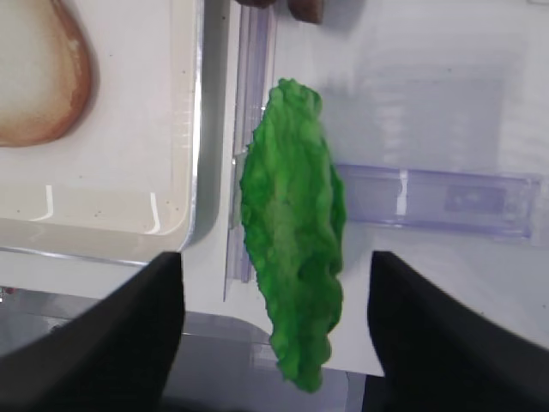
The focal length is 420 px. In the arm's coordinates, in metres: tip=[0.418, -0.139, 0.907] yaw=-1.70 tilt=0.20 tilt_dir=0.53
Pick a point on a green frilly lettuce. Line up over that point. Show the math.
Green frilly lettuce: at (290, 184)
Spot straight below the gripper: (286, 237)
Error right in the image ≈ 0.000 m
Error up in the image ≈ 0.020 m
Image right, in the arm's axes = (cos(yaw), sin(yaw)) = (cos(-1.70), sin(-1.70)) = (-0.129, -0.992)
Image up, in the arm's axes = (-sin(yaw), cos(yaw)) = (0.992, -0.129)
Move = error right × image right + error up × image up = 0.000 × (-0.129, -0.992) + 0.020 × (0.992, -0.129) = (0.020, -0.003) m
New position = tip + move = (0.418, -0.139) + (0.020, -0.003) = (0.438, -0.142) m
Length of the move = √(0.020² + (-0.003)²) = 0.02022 m
Already lined up (within 0.02 m)? 0.02022 ≥ 0.02, so no
